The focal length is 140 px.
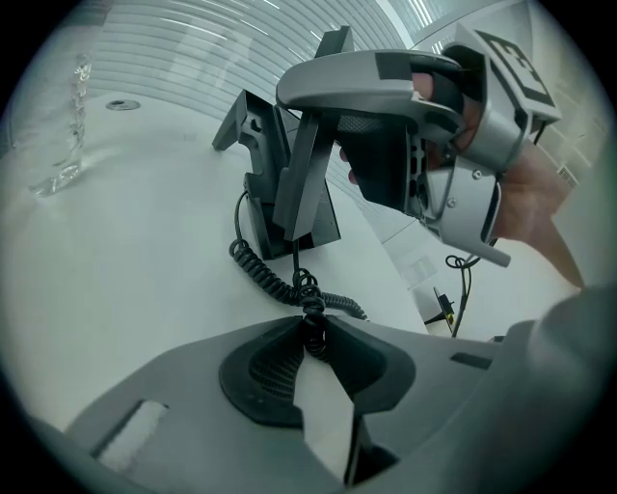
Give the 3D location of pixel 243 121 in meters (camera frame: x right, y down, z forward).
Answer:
(-0.071, -0.135, 0.119)

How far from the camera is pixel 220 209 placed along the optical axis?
5.06 inches

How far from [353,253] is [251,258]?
0.666ft

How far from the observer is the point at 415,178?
0.099m

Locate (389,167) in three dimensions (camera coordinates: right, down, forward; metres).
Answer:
(0.067, -0.067, 0.103)

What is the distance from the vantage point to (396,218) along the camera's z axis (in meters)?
0.902

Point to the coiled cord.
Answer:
(279,282)

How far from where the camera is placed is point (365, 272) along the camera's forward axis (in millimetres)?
255

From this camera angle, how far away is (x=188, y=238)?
0.094 metres

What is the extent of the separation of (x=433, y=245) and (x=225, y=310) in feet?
7.771

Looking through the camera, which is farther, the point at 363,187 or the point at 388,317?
the point at 388,317

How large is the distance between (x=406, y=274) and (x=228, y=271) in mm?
1983

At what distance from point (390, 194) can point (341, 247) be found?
5.64 inches

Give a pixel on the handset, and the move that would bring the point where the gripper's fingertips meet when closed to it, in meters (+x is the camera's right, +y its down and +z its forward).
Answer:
[300, 182], offset (-0.014, -0.096, -0.019)

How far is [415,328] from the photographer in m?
0.275

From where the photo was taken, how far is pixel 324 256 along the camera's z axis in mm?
196

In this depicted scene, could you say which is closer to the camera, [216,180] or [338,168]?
[216,180]

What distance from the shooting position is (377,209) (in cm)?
74.5

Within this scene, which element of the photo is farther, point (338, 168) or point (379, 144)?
point (338, 168)
